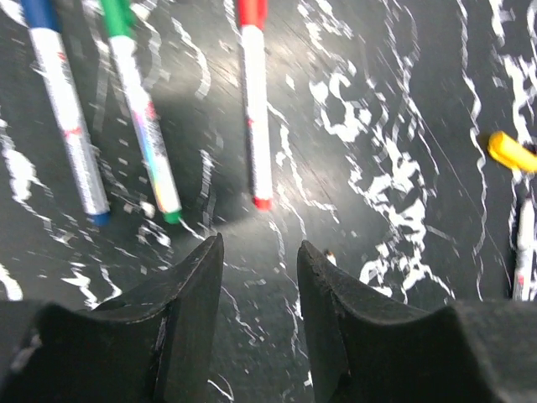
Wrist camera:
In this image, the yellow cap located at <509, 153> sits on the gripper's right.
The separation between the fingertips and the red cap located at <247, 16> measures 11.8 cm.
The approach depth from the fingertips to the yellow cap located at <509, 153> is about 9.2 cm.
